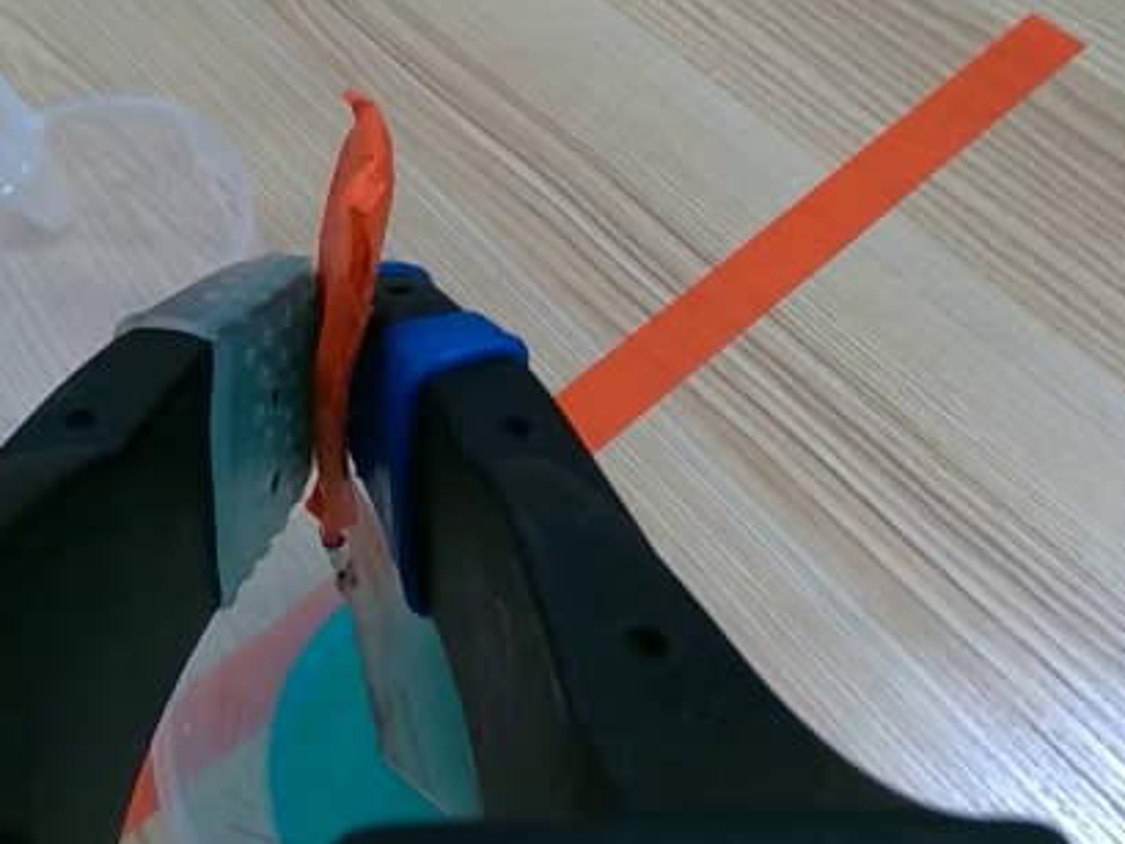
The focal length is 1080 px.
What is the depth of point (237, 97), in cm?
38.5
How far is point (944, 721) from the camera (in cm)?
24.6
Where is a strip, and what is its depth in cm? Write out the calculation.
Pixel: (782, 257)
Endpoints: (799, 201), (841, 252)
Apparent span = sqrt((841 - 799)^2 + (252 - 201)^2) = 66 px
Real span ≈ 2.0 cm
Distance from the camera = focal length * real span / apparent span = 1080 * 2.0 / 66 = 32.7 cm
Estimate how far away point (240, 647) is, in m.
0.28
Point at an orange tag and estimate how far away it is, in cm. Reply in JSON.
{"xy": [358, 199], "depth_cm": 11.0}
